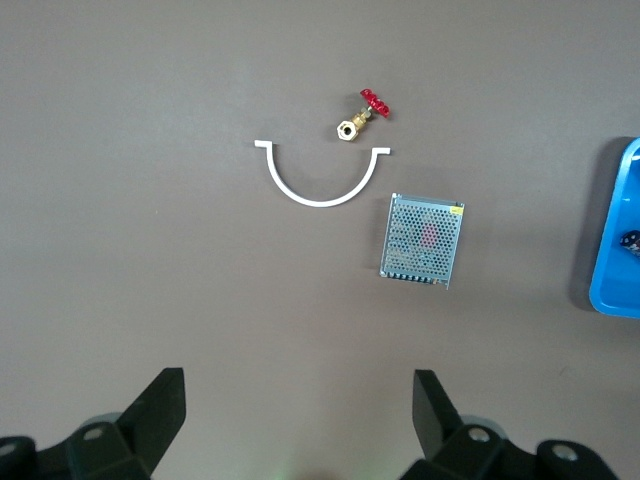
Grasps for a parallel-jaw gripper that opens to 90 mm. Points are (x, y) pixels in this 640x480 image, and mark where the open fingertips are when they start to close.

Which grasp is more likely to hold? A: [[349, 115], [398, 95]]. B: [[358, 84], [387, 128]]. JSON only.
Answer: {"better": "B", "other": "blocked"}

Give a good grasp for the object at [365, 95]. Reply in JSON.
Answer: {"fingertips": [[365, 115], [382, 96]]}

